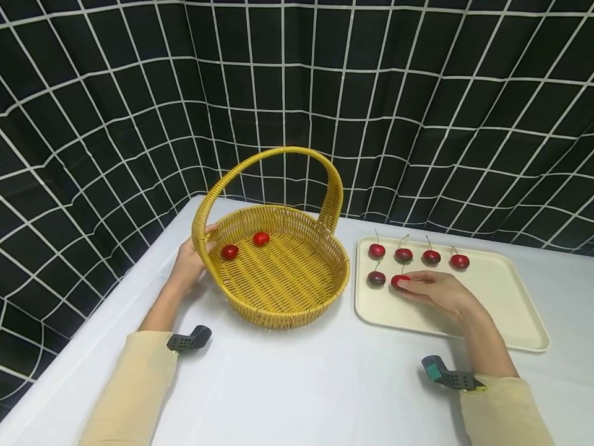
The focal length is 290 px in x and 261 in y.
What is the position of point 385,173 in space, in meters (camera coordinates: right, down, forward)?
(0.182, -0.113, 0.611)

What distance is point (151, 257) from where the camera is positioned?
579 millimetres

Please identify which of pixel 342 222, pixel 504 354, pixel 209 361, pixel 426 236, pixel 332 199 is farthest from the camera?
pixel 342 222

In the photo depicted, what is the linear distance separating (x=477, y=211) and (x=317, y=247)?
34.9 cm

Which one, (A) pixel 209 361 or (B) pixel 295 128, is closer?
(A) pixel 209 361

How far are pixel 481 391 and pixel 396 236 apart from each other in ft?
1.055

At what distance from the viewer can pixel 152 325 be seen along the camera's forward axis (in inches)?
15.75

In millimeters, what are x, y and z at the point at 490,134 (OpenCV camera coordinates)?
(331, -168, 514)

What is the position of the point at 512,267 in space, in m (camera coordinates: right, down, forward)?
(0.413, 0.094, 0.577)

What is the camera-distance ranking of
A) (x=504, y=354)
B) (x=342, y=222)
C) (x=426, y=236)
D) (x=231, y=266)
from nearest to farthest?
1. (x=504, y=354)
2. (x=231, y=266)
3. (x=426, y=236)
4. (x=342, y=222)

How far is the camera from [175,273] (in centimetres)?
45.8

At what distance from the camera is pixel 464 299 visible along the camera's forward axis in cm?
43.1

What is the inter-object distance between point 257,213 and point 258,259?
4.15 inches

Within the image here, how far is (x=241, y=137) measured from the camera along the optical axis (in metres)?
0.608

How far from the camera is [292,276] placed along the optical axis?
21.73 inches

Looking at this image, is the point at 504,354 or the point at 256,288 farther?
the point at 256,288

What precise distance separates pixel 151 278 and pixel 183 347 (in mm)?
198

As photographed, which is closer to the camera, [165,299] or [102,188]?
[165,299]

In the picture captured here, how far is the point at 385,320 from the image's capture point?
485 millimetres

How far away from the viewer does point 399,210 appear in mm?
665

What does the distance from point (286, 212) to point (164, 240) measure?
0.873 feet

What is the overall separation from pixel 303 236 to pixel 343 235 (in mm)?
96

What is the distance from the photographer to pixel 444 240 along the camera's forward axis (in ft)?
2.031
